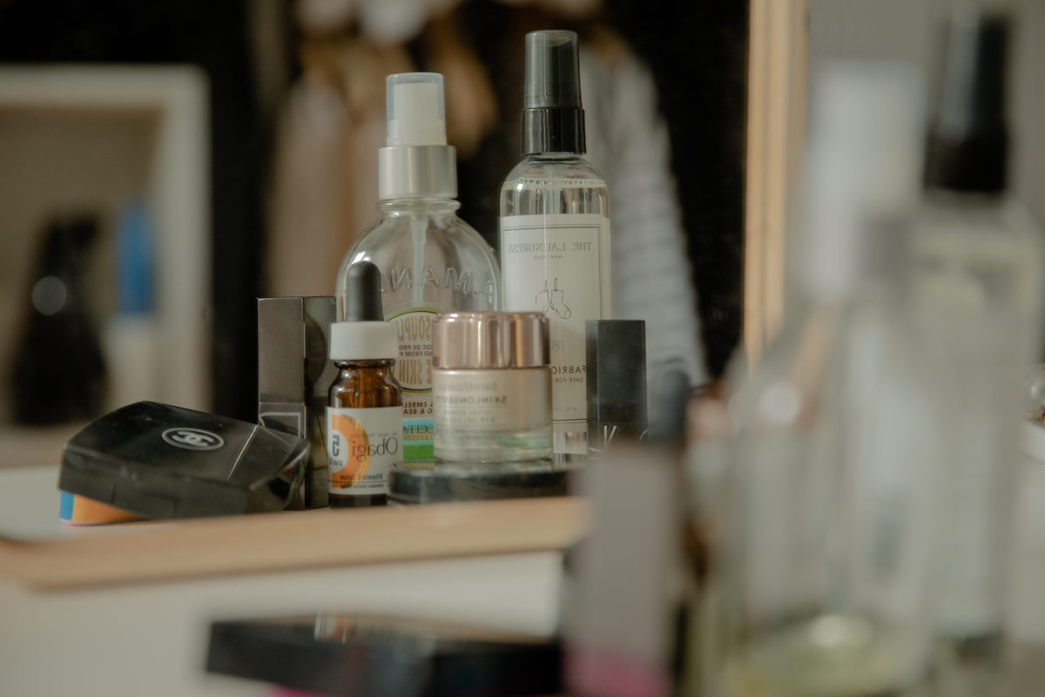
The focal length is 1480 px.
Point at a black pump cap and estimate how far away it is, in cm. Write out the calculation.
Position in the image: (971, 108)
Endpoints: (962, 189), (977, 11)
Apparent size = sqrt((977 - 962)^2 + (189 - 11)^2) = 179 px
Actual size ≈ 5.0 cm
Depth = focal length * actual size / apparent size = 1480 * 5.0 / 179 = 41.3 cm
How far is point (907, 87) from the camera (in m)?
0.402
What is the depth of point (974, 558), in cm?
42.2
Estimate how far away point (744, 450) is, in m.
0.419
